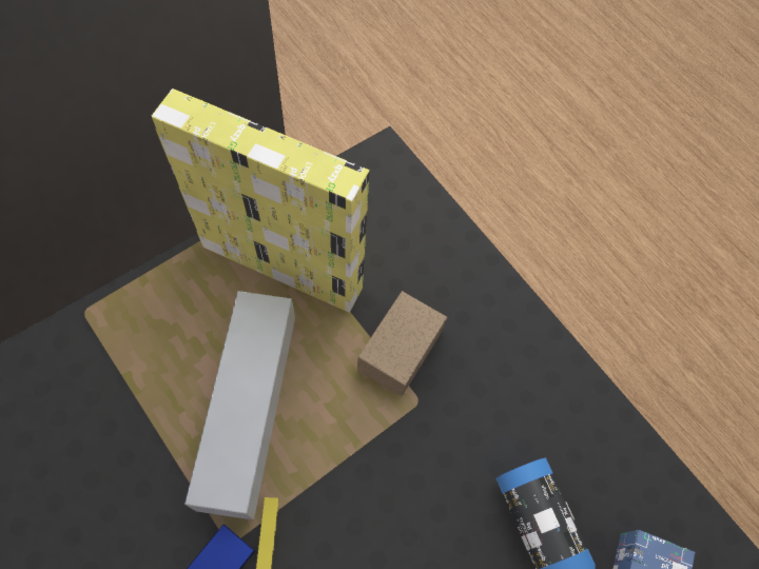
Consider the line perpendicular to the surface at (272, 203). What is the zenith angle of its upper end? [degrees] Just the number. 90
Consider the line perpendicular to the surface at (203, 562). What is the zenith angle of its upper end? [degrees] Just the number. 0
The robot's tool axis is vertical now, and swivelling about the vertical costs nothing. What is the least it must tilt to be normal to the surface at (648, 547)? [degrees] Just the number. 0
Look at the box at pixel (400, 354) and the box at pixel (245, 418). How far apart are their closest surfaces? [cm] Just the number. 7.3
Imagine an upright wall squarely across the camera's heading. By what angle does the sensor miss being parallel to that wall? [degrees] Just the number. 65
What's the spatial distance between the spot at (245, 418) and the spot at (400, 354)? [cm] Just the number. 15.9
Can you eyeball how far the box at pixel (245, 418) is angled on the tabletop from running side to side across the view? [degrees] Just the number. 82
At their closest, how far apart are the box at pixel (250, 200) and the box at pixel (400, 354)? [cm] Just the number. 4.0
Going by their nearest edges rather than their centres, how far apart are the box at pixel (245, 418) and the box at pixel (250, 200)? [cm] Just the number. 3.0
